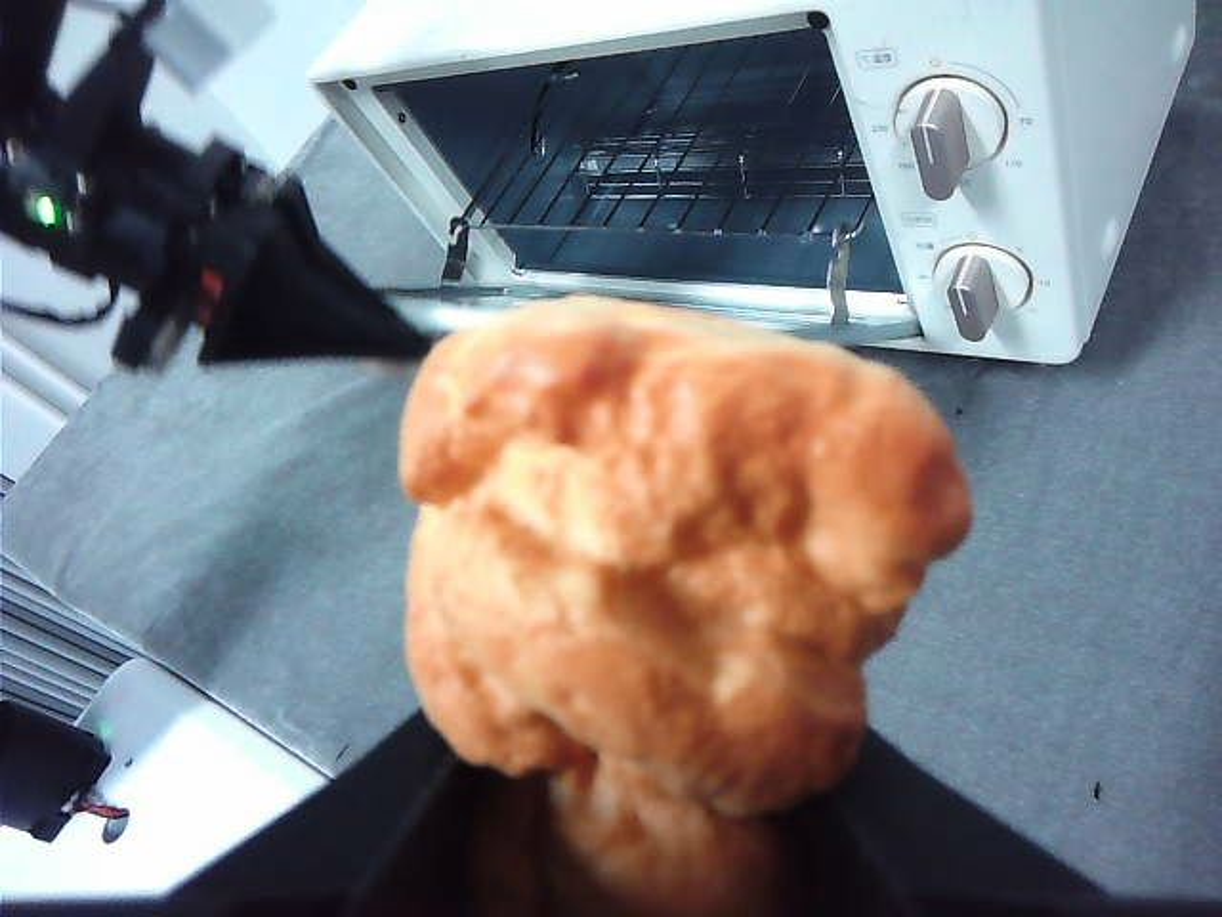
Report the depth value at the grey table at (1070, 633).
approx. 32.9 centimetres
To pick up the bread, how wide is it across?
approx. 4.5 centimetres
